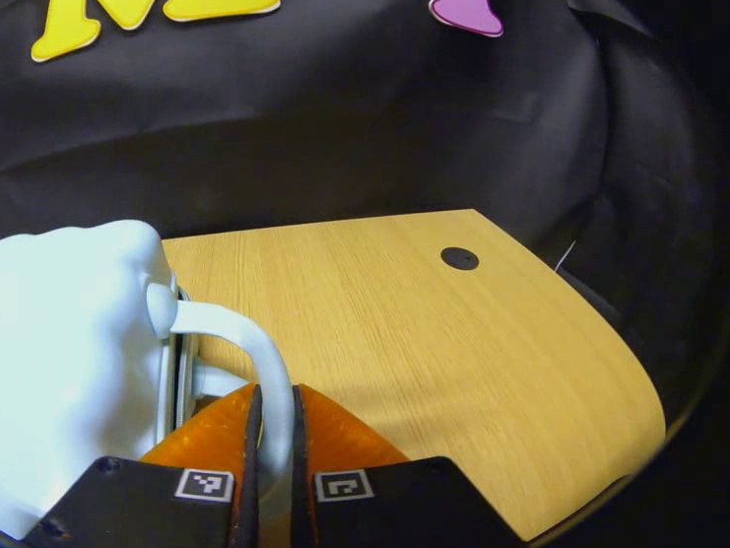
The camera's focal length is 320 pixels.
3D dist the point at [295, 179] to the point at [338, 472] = 39.2 cm
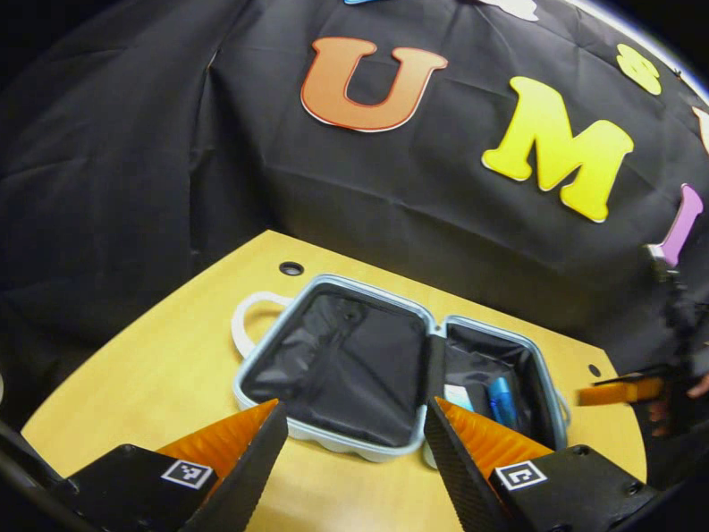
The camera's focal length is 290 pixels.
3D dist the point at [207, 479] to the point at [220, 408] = 26.9 cm
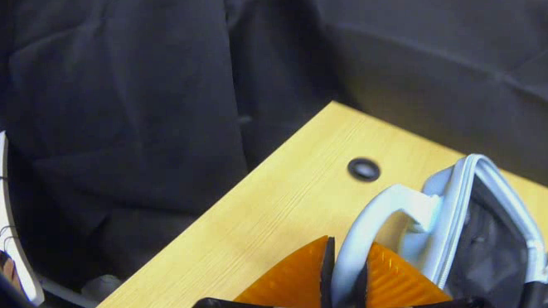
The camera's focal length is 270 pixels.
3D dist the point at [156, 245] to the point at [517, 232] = 75.1 cm
